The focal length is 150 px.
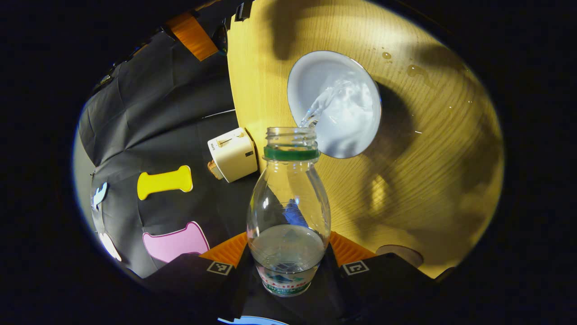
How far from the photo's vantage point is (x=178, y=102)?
516 millimetres

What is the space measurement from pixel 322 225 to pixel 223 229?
0.457 meters

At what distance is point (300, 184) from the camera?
0.081m

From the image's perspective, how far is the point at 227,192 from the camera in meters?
0.534

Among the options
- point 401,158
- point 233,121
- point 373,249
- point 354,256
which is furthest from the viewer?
point 233,121

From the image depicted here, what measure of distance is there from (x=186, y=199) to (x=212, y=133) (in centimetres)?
35.9

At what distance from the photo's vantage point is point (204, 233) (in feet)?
1.246

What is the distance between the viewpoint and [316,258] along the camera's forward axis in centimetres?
7.8

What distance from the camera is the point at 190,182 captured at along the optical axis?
20.29 inches

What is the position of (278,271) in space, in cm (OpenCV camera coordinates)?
(-0.7, 8.2, 7.3)

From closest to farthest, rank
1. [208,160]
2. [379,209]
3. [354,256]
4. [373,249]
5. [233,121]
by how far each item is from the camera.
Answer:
1. [354,256]
2. [379,209]
3. [373,249]
4. [208,160]
5. [233,121]

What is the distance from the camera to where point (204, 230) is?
0.390 m

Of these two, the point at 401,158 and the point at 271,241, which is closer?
the point at 271,241

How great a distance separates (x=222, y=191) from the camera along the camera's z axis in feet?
1.754

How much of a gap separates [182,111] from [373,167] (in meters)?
0.785

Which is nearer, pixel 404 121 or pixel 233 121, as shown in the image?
pixel 404 121

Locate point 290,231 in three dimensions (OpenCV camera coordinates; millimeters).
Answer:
(1, 45, 77)

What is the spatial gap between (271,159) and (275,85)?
0.184 meters

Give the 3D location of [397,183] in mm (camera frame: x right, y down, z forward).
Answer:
(114, 22, 117)

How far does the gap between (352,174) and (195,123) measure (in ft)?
2.265

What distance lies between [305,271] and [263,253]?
0.112ft

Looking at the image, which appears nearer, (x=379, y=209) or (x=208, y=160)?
(x=379, y=209)

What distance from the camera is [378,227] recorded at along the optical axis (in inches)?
6.47
